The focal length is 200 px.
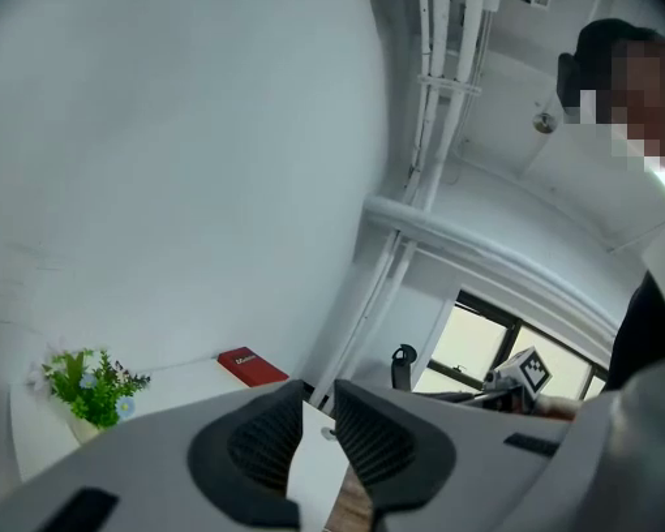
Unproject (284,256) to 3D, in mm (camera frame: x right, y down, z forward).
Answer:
(-220, -48, 896)

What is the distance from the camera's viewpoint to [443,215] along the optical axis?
1.830 meters

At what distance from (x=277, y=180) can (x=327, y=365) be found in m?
1.715

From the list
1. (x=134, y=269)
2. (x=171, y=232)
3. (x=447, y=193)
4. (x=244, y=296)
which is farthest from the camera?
(x=447, y=193)

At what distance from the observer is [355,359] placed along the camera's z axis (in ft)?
5.656

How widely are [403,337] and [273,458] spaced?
2.021 meters

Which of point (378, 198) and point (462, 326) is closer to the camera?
point (378, 198)

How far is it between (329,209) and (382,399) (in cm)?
113.3

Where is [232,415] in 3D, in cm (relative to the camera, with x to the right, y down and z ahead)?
(-4.0, 6.0, 6.0)

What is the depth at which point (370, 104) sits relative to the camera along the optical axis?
109.6cm

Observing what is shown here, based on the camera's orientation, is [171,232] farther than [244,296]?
No

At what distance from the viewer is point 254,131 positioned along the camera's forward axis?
494mm

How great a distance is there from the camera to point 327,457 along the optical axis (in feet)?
1.368

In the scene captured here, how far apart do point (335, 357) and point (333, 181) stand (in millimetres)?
1529

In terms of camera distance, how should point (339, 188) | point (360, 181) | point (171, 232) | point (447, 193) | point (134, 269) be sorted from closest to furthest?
point (134, 269), point (171, 232), point (339, 188), point (360, 181), point (447, 193)

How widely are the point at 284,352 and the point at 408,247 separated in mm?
1466

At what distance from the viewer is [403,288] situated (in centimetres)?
194.2

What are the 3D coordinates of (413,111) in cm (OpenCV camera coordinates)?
(86.2, -162.5, 173.2)

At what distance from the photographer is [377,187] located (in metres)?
1.899

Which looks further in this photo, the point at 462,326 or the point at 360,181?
the point at 462,326

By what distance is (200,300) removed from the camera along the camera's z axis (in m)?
0.526

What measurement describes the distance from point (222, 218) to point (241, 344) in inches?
23.14

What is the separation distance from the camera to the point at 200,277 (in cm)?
50.4
